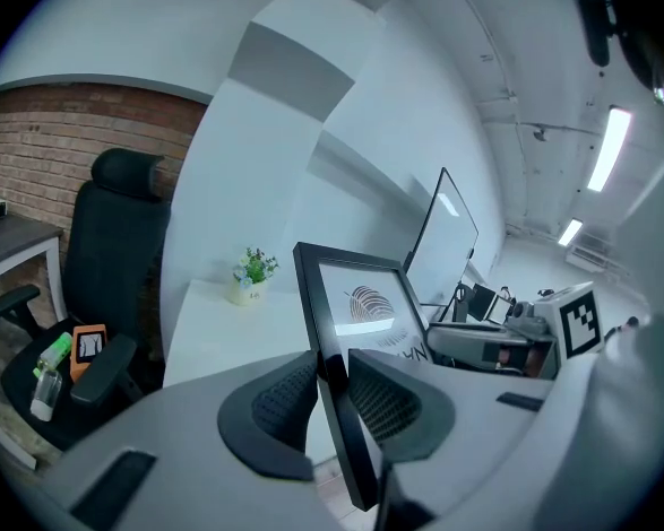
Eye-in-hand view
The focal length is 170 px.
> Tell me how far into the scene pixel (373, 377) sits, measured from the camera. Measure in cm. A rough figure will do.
Somewhere near 8 cm.
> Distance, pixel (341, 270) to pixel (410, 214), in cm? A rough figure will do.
Around 134 cm.
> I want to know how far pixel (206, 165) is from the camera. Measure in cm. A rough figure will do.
That's 44 cm.
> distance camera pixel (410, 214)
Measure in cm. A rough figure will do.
The camera is 127 cm from pixel (410, 214).
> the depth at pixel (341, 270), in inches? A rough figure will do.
It's 6 in away.
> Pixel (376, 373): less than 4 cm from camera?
No
